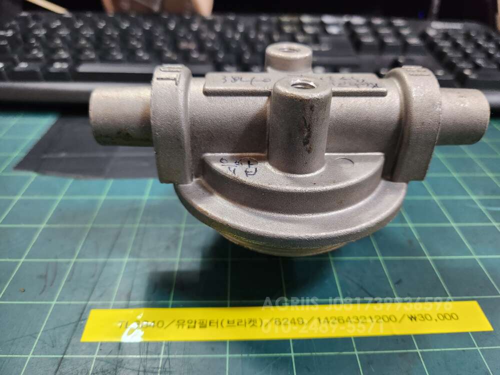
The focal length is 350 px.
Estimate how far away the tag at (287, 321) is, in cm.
11.8
